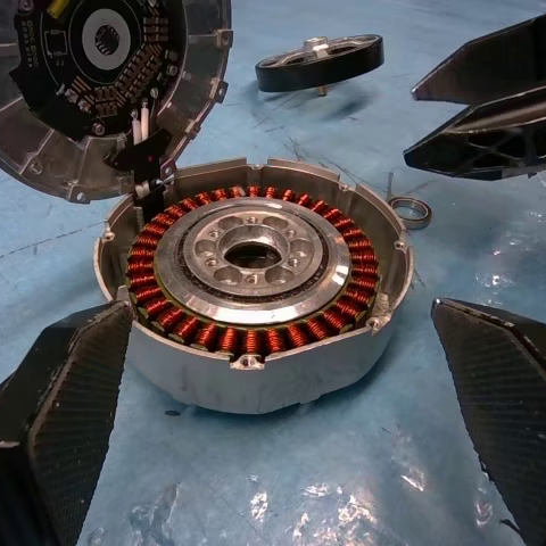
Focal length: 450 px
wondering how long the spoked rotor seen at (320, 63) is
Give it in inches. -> 3in.
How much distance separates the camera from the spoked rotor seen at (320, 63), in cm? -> Looks like 26cm.
